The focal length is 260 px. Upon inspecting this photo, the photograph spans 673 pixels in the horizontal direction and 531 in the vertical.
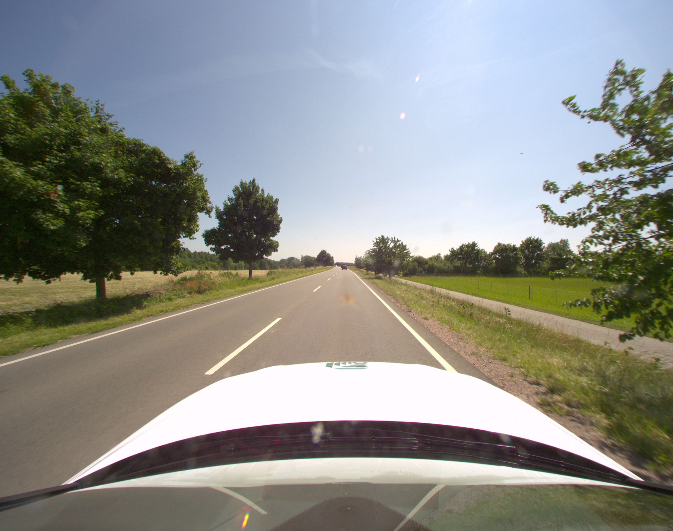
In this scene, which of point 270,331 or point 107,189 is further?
point 107,189

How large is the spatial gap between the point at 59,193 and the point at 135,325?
3.81 meters

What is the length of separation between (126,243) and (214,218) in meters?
15.8

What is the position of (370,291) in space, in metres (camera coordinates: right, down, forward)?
(1.99, 1.49, 15.17)

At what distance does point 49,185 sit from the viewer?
6.76 metres

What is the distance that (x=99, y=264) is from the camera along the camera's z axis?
837 cm

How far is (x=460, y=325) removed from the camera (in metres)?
6.57

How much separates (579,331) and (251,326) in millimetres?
10561

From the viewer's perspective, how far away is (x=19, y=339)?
5706 mm

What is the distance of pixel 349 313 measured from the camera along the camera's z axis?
809cm

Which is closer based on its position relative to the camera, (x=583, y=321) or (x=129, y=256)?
(x=129, y=256)

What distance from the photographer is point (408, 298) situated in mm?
12234

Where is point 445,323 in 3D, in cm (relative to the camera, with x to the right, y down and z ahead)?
(292, 154, 683)

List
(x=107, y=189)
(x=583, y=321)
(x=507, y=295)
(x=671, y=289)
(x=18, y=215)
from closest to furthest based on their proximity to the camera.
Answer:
(x=671, y=289) → (x=18, y=215) → (x=107, y=189) → (x=583, y=321) → (x=507, y=295)

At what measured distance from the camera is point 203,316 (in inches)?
323

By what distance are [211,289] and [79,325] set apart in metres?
7.97

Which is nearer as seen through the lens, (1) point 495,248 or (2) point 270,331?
(2) point 270,331

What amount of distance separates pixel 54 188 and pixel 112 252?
87.4 inches

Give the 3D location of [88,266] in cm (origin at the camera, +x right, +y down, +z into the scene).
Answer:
(-765, 3, 817)

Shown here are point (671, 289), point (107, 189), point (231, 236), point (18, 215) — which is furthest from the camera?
point (231, 236)

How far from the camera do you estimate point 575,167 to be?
291 centimetres

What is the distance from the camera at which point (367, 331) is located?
19.3ft

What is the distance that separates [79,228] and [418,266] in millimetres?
54585
